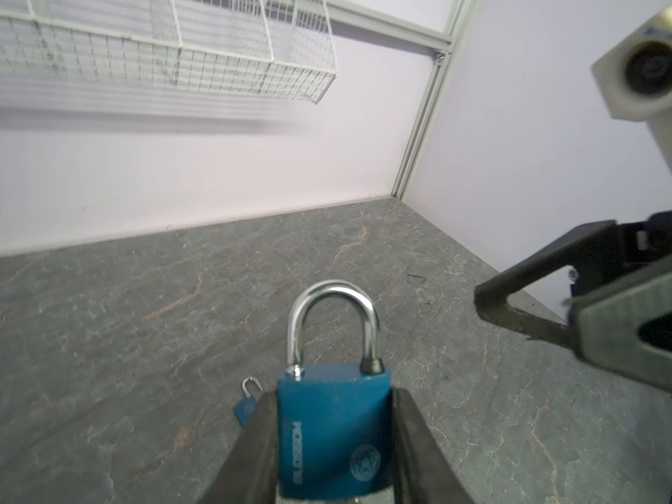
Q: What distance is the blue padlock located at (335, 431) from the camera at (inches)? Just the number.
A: 3.4
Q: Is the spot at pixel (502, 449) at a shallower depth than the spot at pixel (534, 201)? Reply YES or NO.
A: YES.
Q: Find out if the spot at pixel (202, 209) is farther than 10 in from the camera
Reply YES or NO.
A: YES.
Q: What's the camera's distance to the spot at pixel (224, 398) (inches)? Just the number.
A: 13.1
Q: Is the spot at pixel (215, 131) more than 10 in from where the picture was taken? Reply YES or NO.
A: YES.
